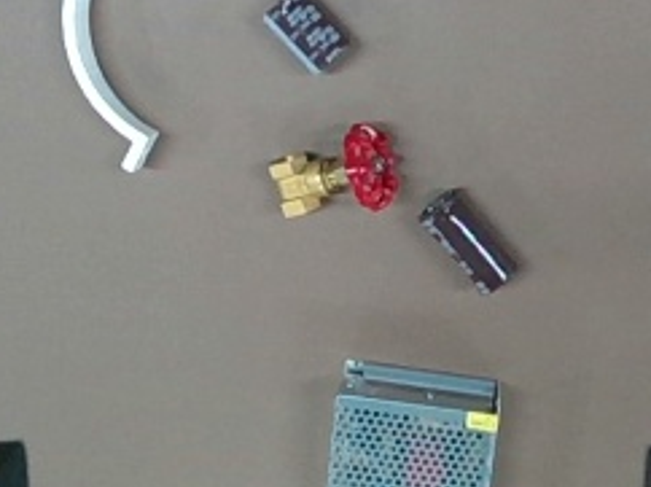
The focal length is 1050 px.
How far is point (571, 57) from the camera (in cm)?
62.4
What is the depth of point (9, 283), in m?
0.68
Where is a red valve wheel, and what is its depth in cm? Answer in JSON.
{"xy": [372, 165], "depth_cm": 60.0}
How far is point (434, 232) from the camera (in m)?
0.63
